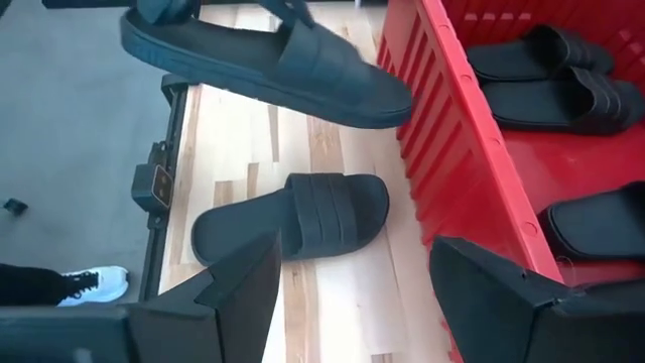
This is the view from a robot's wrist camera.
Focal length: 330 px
Q1. whats the distance gripper tips -> the bin seen at (x=440, y=131)
I need it in m. Tell me briefly.
A1. I estimate 0.246 m.

Q2. How far ahead, along the approach direction, is the resting slide seen at (x=292, y=218) from the gripper fingers? I need it in m. Tell me briefly.
A2. Close to 0.247 m.

Q3. Left of the end effector or right of it, where's the resting slide seen at (x=292, y=218)? Tell me briefly.
A3. Left.

